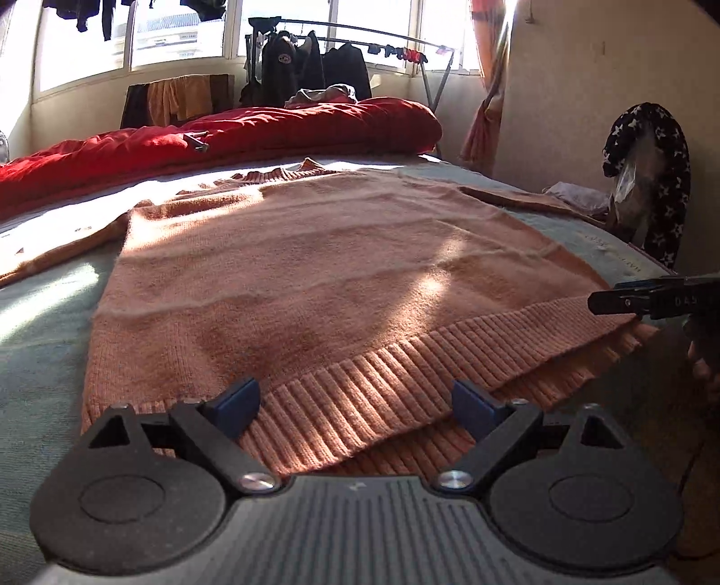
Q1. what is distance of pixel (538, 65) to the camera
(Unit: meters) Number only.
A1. 1.309

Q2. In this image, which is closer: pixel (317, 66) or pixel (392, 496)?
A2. pixel (392, 496)

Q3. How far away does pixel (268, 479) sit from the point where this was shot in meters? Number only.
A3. 0.061

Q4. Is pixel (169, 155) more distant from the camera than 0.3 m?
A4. Yes.

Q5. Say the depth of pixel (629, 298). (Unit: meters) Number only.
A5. 0.181

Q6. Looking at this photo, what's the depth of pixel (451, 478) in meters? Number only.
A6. 0.061

